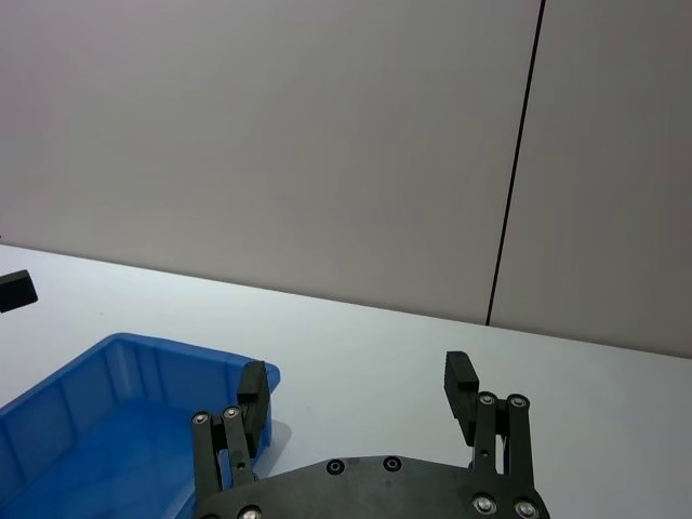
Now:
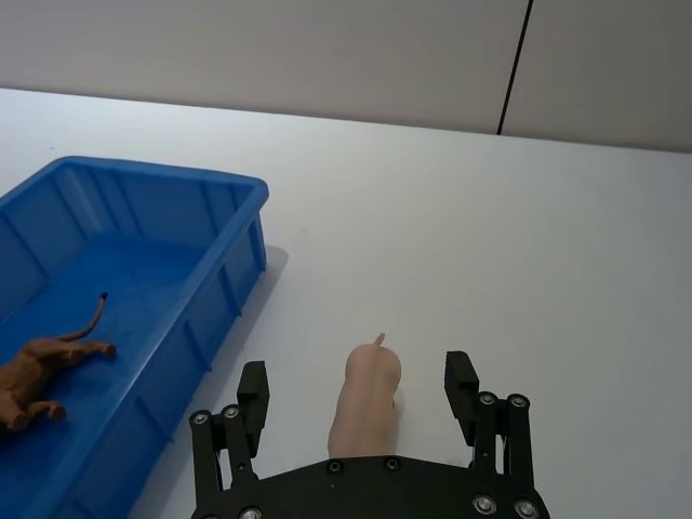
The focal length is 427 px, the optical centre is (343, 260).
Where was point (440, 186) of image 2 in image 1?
[432, 372]
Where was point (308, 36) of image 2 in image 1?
[326, 237]
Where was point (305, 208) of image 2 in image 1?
[311, 385]
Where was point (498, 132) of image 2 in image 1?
[487, 323]
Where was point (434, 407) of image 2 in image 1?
out of view
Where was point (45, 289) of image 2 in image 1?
[73, 450]
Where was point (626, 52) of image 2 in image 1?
[586, 267]
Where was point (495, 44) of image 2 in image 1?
[478, 254]
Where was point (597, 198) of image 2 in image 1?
[574, 392]
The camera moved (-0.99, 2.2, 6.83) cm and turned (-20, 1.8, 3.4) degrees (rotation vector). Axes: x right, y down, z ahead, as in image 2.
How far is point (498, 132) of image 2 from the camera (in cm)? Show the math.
Match in image 1: (487, 323)
Lens distortion: small
Corrected for the turn = (487, 323) rotated by (20, -1.8, -3.4) degrees = (473, 164)
Shift in y = 164 - 132 = 32 px
Pixels from centre = 164 - 260 = -96 px
Depth = (focal length * move down - pixels from centre * move ahead) / shift = (427 * 2.2 - (-96) * 6.83) / 32 = (939.4 - (-655.68)) / 32 = 1595.08 / 32 = 49.8 cm
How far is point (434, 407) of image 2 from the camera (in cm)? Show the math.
Match in image 1: out of view, so can't triangulate
Depth by eye ~ 25.4 cm
